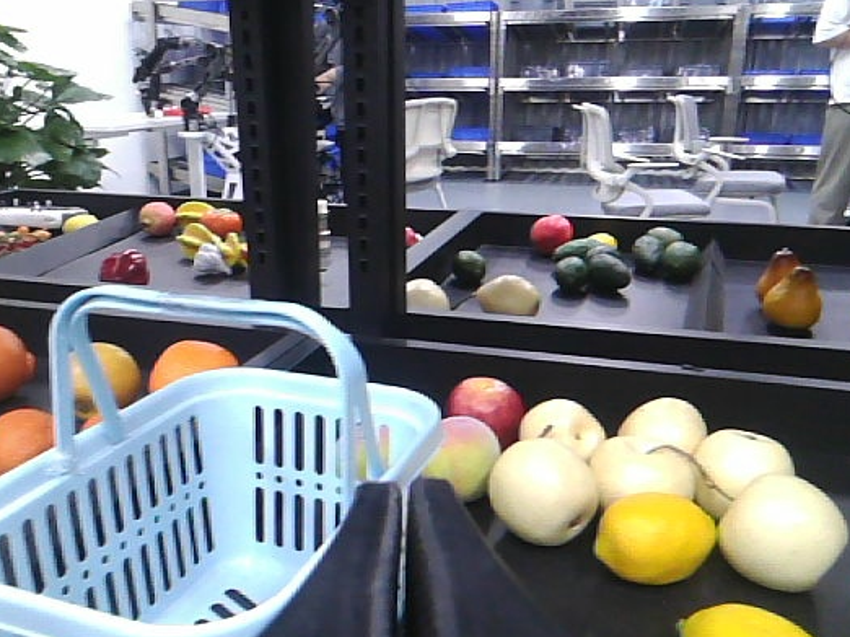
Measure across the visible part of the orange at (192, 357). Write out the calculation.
Real span ≈ 7.5 cm
Edges: (152, 370), (223, 348)
Span in the image = sqrt((223 - 152)^2 + (370 - 348)^2) = 74 px
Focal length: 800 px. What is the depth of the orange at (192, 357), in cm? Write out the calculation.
Depth = focal length * real span / span in the image = 800 * 7.5 / 74 = 81.1 cm
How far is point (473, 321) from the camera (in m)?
0.978
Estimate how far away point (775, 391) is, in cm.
79.4
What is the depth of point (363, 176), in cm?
89.0
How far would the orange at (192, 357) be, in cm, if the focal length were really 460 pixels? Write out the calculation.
Depth = focal length * real span / span in the image = 460 * 7.5 / 74 = 46.6 cm
